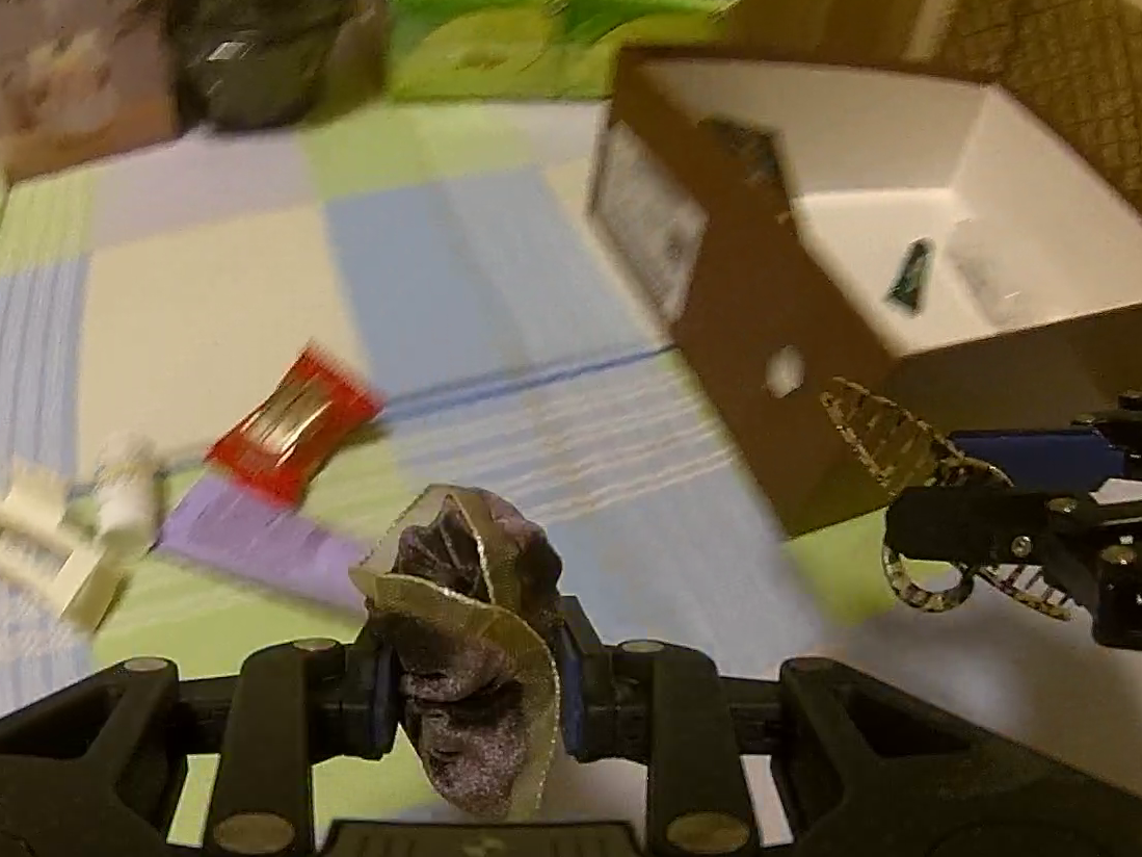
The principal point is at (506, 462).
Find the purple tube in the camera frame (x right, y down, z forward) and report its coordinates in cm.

(-8.4, 4.4, 28.3)

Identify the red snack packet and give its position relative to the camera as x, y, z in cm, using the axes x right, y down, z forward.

(-7.9, 0.1, 31.7)

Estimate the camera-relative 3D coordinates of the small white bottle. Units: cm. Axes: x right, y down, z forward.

(-14.3, 2.2, 29.3)

